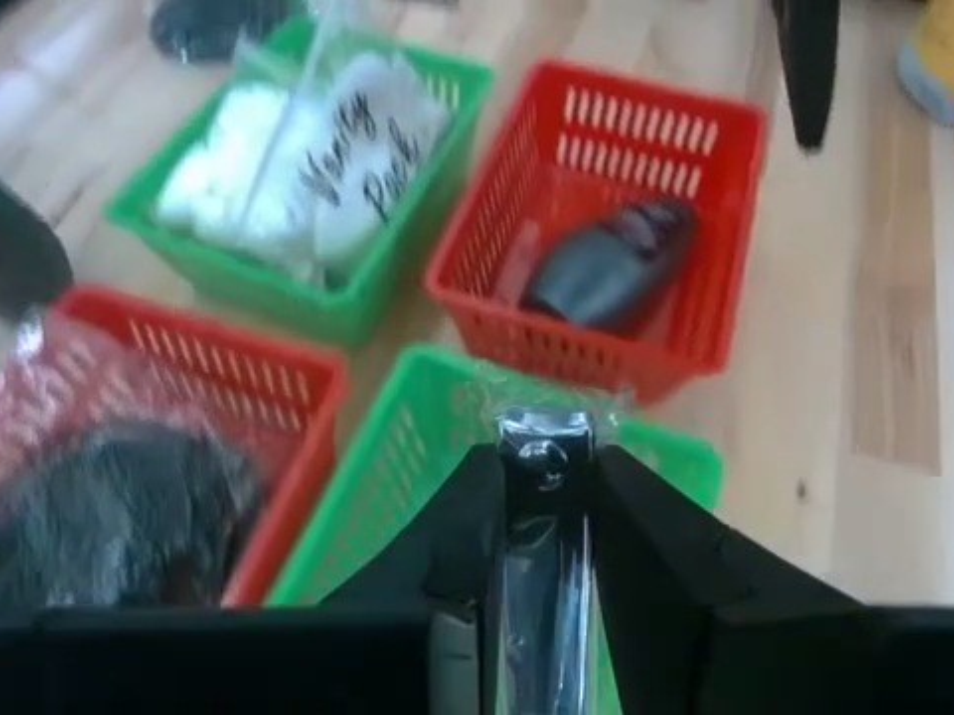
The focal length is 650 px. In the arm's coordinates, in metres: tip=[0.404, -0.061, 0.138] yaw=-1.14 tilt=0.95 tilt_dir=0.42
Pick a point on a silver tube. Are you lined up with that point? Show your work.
Silver tube: at (539, 477)
Going straight down, the gripper lands at: (554, 475)
Error right in the picture ≈ -0.004 m
Error up in the picture ≈ -0.006 m
Picture right, in the arm's axes = (cos(yaw), sin(yaw)) = (cos(-1.14), sin(-1.14)) = (0.418, -0.909)
Picture up, in the arm's axes = (-sin(yaw), cos(yaw)) = (0.909, 0.418)
Move = error right × picture right + error up × picture up = -0.004 × (0.418, -0.909) + (-0.006) × (0.909, 0.418) = (-0.007, 0.001) m
Target = tip + move = (0.404, -0.061) + (-0.007, 0.001) = (0.397, -0.060) m
Length of the move = √((-0.007)² + 0.001²) = 0.007 m
Lined up (within 0.02 m)? 0.007 < 0.02, so yes
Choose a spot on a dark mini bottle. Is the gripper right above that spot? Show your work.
Dark mini bottle: at (607, 263)
Going straight down, the gripper lands at: (554, 475)
Error right in the picture ≈ 0.036 m
Error up in the picture ≈ 0.136 m
Picture right, in the arm's axes = (cos(yaw), sin(yaw)) = (cos(-1.14), sin(-1.14)) = (0.418, -0.909)
Picture up, in the arm's axes = (-sin(yaw), cos(yaw)) = (0.909, 0.418)
Move = error right × picture right + error up × picture up = 0.036 × (0.418, -0.909) + 0.136 × (0.909, 0.418) = (0.139, 0.024) m
Target = tip + move = (0.404, -0.061) + (0.139, 0.024) = (0.543, -0.037) m
Length of the move = √(0.139² + 0.024²) = 0.141 m
Lined up (within 0.02 m)? 0.141 ≥ 0.02, so no
